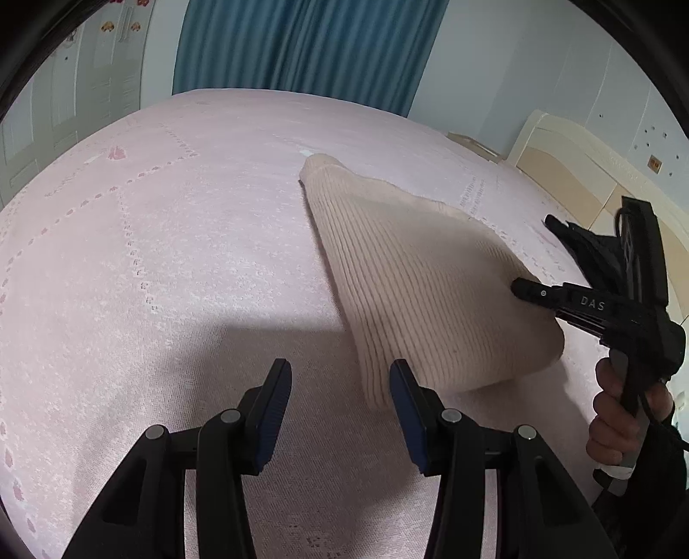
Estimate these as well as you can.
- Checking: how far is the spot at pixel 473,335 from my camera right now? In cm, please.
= 16.3
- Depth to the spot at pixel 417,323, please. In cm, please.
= 15.9
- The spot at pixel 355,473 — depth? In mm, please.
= 120
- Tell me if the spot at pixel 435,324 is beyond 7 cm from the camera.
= Yep.
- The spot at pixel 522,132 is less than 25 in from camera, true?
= Nope.
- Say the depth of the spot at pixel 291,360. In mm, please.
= 158
